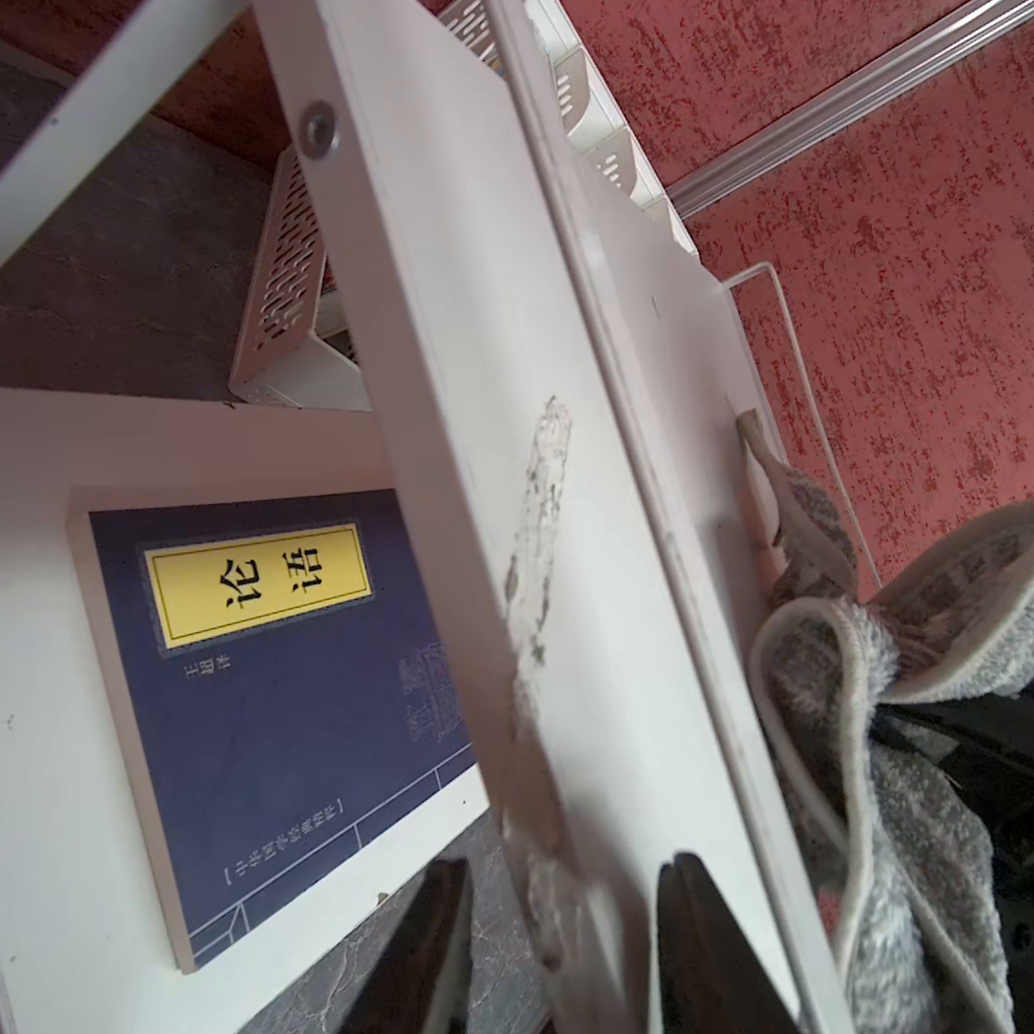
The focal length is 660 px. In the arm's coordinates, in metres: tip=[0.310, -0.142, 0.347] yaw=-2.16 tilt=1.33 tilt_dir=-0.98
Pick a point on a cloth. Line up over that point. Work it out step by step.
Cloth: at (957, 628)
Where the gripper would land: (28, 955)
Offset right in the picture ≈ 0.101 m
Offset up in the picture ≈ 0.066 m
Picture right, in the arm's axes = (cos(yaw), sin(yaw)) = (cos(-2.16), sin(-2.16)) = (-0.556, -0.831)
Picture up, in the arm's axes = (-sin(yaw), cos(yaw)) = (0.831, -0.556)
Move = offset right * picture right + offset up * picture up = 0.101 * (-0.556, -0.831) + 0.066 * (0.831, -0.556) = (-0.001, -0.121) m
Goal = tip + move = (0.310, -0.142) + (-0.001, -0.121) = (0.309, -0.263) m
Length of the move = sqrt((-0.001)^2 + (-0.121)^2) = 0.121 m
Lined up before moving (within 0.02 m)? 0.121 >= 0.02, so no
